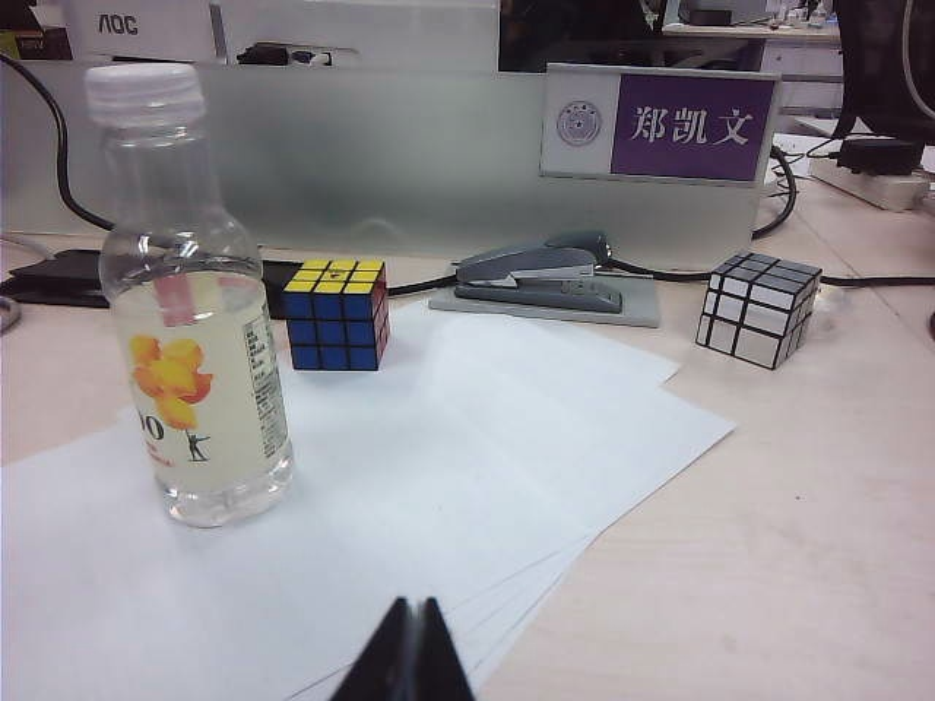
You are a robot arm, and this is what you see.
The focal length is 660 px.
To reach the stapler, the coloured cube at pixel (338, 310) would have to move horizontally in the image, toward the right.
In this shot, the vertical image direction of the paper at pixel (425, 484) with respect to the stapler is down.
Shifting the stapler at pixel (541, 276) onto where the bottle at pixel (192, 313) is means going, along the camera's axes, 165mm left, 43mm down and 259mm back.
compared to the paper at pixel (425, 484), the bottle is more to the left in this shot.
toward the stapler, the camera-relative depth direction for the paper at pixel (425, 484): farther
The paper at pixel (425, 484) is the target; the vertical direction the coloured cube at pixel (338, 310) needs to travel in the image is down.
